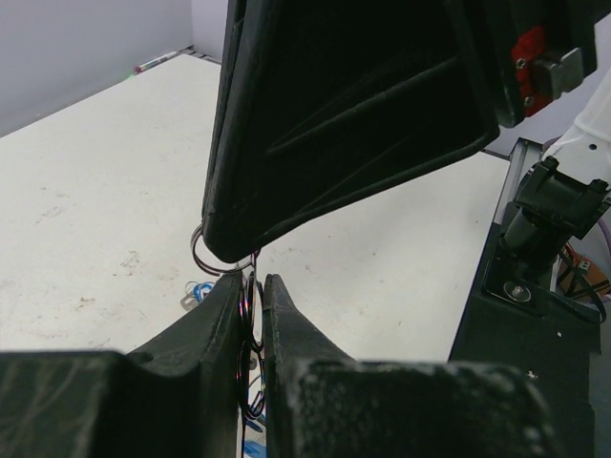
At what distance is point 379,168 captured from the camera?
0.11 m

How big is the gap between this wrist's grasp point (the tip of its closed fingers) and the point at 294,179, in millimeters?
53

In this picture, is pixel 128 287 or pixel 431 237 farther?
pixel 431 237

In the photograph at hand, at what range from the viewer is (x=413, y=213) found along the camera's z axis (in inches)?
23.61

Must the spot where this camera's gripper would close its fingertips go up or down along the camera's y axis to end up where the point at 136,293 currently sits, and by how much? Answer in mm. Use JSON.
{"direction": "down", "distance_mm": 51}

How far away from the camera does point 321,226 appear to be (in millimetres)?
554

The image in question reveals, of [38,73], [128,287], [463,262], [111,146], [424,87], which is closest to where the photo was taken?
[424,87]

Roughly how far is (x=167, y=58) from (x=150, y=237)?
58.2 centimetres

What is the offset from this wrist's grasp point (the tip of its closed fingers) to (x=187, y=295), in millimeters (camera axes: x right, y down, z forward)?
(-111, 54, 295)

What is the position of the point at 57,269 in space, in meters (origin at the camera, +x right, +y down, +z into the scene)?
(-0.280, 0.046, 0.442)

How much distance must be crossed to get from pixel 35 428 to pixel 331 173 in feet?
0.29

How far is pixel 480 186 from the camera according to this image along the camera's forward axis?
26.33 inches

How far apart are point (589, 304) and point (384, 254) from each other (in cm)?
24.3

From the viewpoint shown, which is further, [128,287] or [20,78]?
[20,78]

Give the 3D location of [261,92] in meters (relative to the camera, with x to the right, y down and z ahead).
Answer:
(-0.010, -0.031, 0.092)

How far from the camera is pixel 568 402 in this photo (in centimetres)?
41.3

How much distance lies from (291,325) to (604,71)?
76.5cm

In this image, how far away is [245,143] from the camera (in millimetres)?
99

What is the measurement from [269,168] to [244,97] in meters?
0.02

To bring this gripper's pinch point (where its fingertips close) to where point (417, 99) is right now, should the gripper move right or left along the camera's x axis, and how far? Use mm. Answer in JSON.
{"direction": "right", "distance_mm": 44}

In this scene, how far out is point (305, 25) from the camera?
0.09 metres

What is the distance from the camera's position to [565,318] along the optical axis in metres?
0.49

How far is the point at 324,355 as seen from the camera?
2.93 inches

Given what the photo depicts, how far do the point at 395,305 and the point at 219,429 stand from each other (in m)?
0.42

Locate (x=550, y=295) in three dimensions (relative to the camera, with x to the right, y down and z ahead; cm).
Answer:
(28.6, 7.8, 50.6)

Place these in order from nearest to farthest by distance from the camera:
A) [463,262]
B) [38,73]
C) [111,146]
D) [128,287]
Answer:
[128,287] < [463,262] < [111,146] < [38,73]
